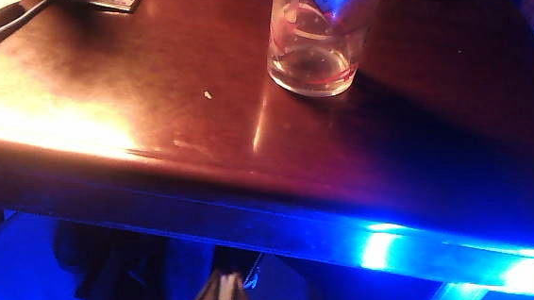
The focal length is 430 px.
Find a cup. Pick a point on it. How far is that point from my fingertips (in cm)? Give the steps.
Where the fingertips would meet: at (226, 280), depth ≈ 9.5 cm
Cup: at (320, 22), depth ≈ 30.0 cm
Forward = object depth - fingertip depth = 30.0 - 9.5 = 20.5 cm
Right of the fingertips ≈ 4.6 cm
Down from the fingertips ≈ -9.9 cm
Straight-line distance = √(forward² + right² + down²) = √(20.5² + 4.6² + (-9.9)²) = 23.2 cm
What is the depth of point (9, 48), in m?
0.340
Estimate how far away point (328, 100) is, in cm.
33.9
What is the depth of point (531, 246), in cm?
25.7
